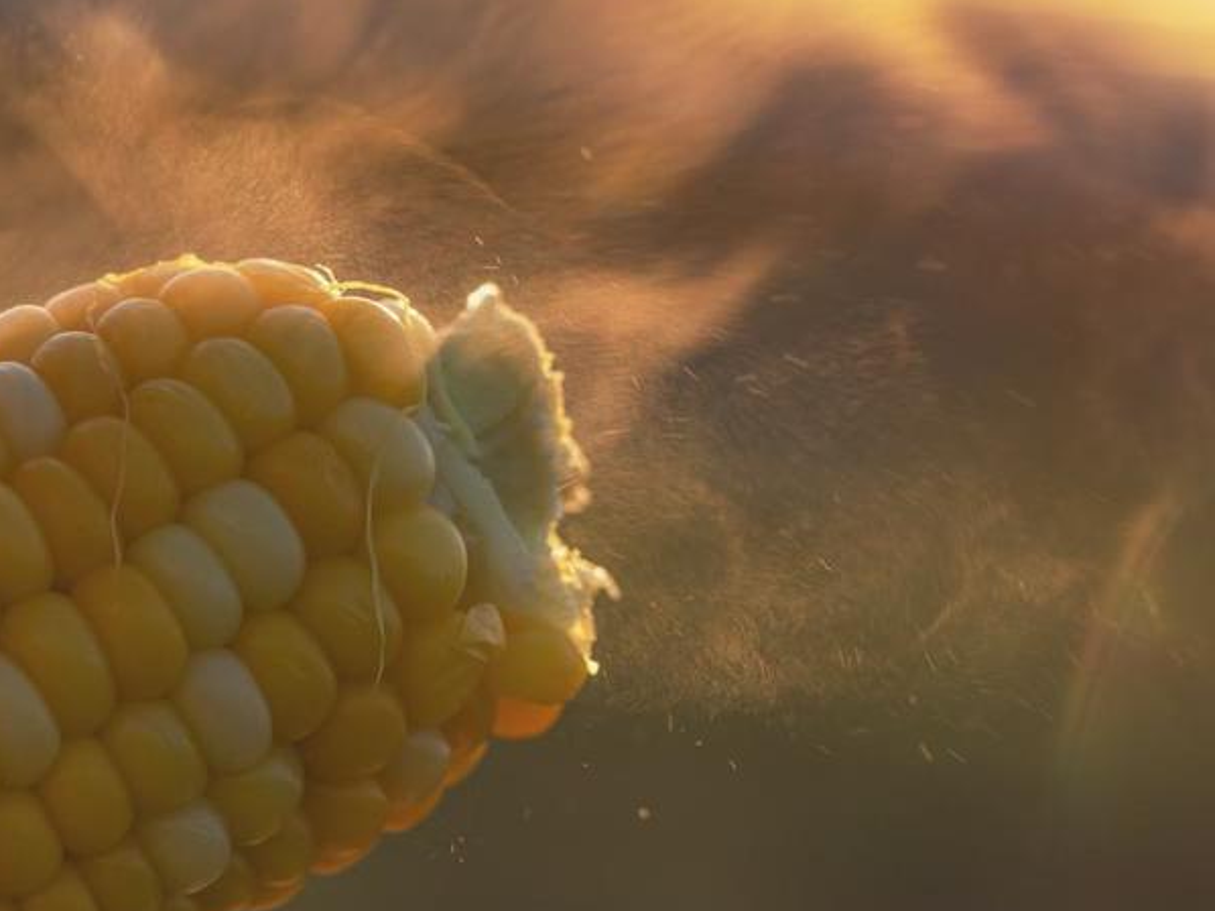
longest side of the yellow corn kernel at <61, 659> (mm)	11
